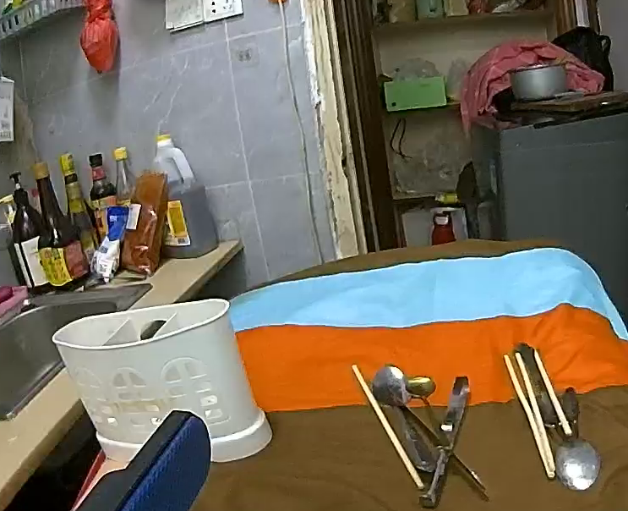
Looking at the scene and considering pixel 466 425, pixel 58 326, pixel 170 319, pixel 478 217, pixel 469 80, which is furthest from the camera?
pixel 469 80

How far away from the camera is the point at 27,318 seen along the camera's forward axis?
37.67 inches

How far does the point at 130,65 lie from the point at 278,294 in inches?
26.37

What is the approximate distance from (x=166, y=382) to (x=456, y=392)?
0.246 metres

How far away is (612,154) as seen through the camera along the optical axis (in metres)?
1.215

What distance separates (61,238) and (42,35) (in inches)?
20.36

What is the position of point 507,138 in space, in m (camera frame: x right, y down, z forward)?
(0.491, -0.308, 1.254)

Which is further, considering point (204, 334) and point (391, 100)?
point (391, 100)

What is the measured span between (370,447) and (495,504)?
4.86 inches

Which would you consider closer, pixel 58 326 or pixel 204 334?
pixel 204 334

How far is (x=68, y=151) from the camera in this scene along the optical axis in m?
1.143

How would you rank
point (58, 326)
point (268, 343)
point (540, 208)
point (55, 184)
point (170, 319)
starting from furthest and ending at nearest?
point (540, 208) → point (55, 184) → point (58, 326) → point (268, 343) → point (170, 319)

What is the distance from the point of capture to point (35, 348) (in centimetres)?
96.3

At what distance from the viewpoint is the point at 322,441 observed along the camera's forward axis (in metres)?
0.430

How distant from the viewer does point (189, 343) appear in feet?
1.328

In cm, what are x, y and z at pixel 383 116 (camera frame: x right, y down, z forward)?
(28.8, -60.6, 219.8)

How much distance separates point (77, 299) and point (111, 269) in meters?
0.098

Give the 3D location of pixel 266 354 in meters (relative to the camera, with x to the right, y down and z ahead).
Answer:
(-0.056, 0.111, 0.585)

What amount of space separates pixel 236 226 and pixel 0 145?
2.016 ft

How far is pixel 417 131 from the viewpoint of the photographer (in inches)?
86.67

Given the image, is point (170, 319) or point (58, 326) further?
point (58, 326)

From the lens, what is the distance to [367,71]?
6.861ft

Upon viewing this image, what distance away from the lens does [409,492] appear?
0.344 m
